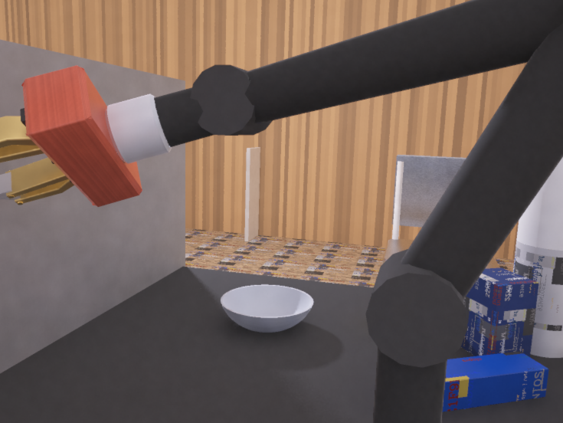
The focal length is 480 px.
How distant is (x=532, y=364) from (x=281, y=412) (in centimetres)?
30.7

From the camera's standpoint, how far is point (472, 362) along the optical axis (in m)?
0.580

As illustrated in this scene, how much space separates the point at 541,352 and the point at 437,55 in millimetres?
540

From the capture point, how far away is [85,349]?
665 mm

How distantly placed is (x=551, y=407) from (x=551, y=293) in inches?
6.61

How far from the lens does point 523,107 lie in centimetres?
27.9

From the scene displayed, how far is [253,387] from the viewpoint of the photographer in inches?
22.83

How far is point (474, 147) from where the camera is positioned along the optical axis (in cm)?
30.6

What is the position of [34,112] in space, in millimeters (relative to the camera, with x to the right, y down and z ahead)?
(-194, -78, 381)

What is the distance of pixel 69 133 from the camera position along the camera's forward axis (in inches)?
15.12

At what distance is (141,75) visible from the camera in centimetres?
84.3

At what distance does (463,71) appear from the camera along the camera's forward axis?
32.2cm

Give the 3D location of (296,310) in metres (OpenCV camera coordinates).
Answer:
(0.025, 0.161, 0.785)

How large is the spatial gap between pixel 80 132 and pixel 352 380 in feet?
1.400

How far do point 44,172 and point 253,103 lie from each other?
8.39 inches

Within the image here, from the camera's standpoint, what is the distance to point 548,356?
2.224ft

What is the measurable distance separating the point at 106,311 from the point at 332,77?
0.602 metres

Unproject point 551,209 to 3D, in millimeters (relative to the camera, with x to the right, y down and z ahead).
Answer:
(365, -3, 649)
